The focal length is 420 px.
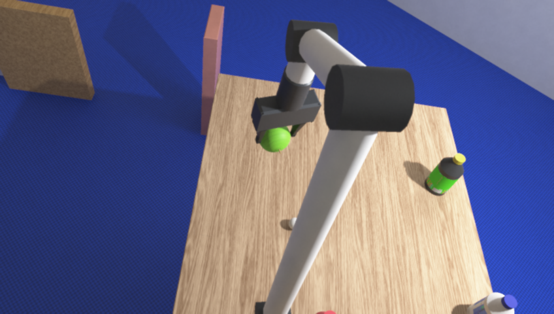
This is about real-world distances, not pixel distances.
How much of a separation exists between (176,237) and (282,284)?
1415mm

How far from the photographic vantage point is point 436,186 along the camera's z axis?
1.231 m

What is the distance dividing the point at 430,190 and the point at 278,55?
6.123 ft

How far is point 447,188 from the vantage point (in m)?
1.225

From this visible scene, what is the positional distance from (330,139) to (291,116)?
352 millimetres

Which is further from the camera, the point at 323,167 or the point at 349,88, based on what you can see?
the point at 323,167

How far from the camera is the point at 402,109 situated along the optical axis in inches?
14.77

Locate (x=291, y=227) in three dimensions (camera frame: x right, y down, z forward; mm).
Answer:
(37, 185, 1103)

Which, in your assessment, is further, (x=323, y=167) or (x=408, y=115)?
(x=323, y=167)

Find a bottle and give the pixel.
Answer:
(445, 174)

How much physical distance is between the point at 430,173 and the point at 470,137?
1661mm

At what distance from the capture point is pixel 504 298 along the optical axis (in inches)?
37.61

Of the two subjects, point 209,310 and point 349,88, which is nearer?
point 349,88

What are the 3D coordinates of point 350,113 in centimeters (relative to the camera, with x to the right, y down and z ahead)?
(6.4, -3.8, 36.9)

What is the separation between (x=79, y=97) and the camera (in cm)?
238.1

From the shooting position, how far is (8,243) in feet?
6.116

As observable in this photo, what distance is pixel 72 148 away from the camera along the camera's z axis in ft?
7.203

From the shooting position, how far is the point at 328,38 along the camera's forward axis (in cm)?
55.0
